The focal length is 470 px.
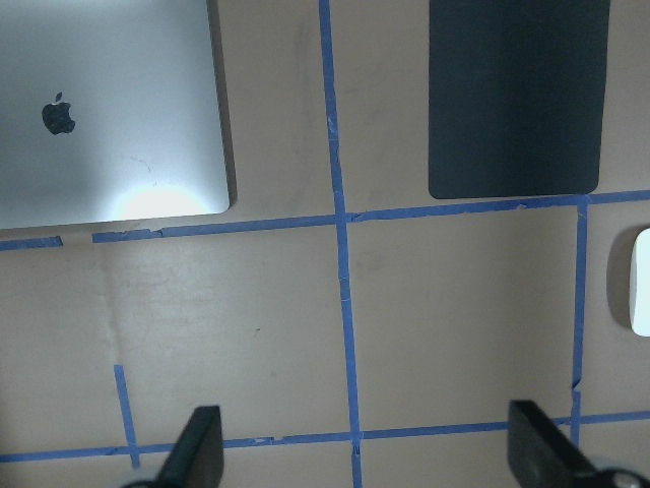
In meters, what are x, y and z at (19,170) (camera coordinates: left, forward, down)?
(0.296, 0.453, -0.071)

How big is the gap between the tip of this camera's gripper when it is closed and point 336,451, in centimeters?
40.0

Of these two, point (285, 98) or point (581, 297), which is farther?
point (581, 297)

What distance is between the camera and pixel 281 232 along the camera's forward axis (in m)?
0.473

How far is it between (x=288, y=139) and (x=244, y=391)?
0.885ft

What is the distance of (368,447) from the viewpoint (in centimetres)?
52.0

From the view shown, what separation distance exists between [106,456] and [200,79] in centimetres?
42.0

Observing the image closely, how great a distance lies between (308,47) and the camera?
43.7 cm

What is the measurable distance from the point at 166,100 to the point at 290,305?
233mm

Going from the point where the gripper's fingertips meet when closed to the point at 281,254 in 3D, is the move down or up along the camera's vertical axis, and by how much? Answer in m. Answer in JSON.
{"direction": "up", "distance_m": 0.047}

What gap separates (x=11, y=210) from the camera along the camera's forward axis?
461 mm

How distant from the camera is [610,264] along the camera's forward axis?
0.476m

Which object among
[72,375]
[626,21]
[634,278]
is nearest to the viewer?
[626,21]

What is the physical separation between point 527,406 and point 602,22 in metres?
0.430

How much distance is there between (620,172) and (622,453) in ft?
1.022

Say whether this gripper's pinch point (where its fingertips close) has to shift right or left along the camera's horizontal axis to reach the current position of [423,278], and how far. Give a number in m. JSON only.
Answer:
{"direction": "right", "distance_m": 0.086}

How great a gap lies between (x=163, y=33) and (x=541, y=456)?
1.459 feet

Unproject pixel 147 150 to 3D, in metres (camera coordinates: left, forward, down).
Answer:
(0.171, 0.450, -0.089)

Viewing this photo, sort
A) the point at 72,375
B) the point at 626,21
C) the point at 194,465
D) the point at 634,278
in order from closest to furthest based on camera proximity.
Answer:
1. the point at 194,465
2. the point at 626,21
3. the point at 634,278
4. the point at 72,375

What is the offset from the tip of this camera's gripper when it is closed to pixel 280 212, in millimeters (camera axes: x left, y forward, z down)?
(58, 308, -88)

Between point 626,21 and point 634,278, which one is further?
point 634,278

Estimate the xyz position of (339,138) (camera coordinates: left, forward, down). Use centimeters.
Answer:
(-1.2, 45.4, -10.1)

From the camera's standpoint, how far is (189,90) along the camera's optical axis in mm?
439

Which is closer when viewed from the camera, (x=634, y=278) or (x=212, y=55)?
(x=212, y=55)

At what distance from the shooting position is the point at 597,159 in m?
0.454

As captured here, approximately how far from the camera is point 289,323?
492 millimetres

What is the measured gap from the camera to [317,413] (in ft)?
1.680
